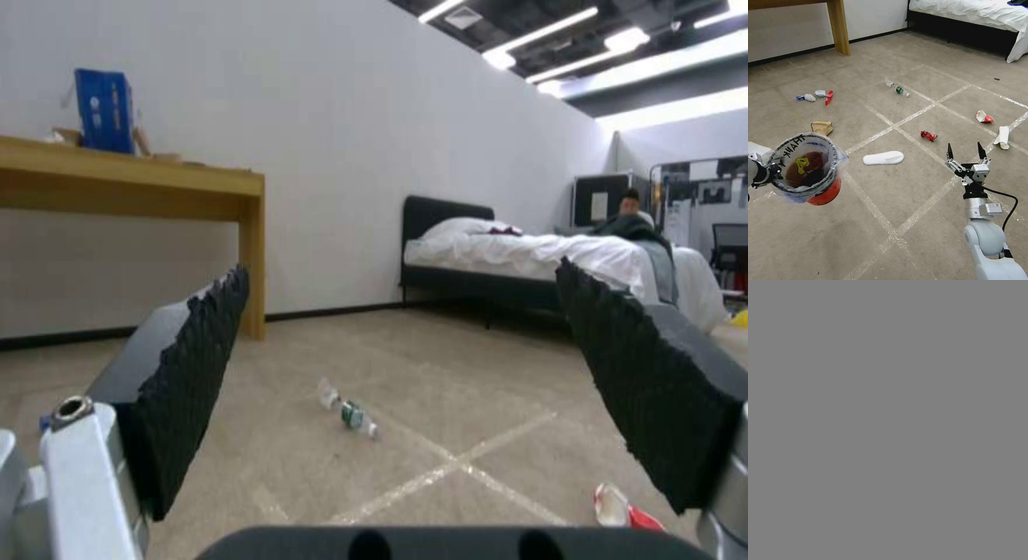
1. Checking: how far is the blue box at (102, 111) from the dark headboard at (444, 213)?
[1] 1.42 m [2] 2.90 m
2
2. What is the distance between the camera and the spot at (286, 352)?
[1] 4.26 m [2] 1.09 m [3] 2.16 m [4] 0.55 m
3
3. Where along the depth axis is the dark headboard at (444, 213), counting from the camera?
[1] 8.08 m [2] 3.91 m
2
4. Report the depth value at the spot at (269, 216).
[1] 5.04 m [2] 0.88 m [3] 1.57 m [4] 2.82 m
4
